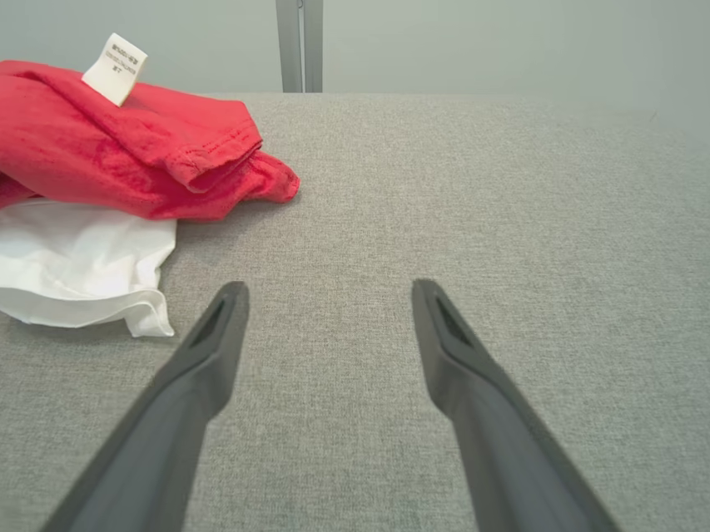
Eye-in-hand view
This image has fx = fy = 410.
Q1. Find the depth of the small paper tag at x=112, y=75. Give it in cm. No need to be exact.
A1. It's 22 cm away.

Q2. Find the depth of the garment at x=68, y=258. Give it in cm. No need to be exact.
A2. Around 21 cm.

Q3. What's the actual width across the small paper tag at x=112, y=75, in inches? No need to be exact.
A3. roughly 1 in

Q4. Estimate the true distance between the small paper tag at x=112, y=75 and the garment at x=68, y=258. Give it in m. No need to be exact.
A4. Best guess: 0.10 m.

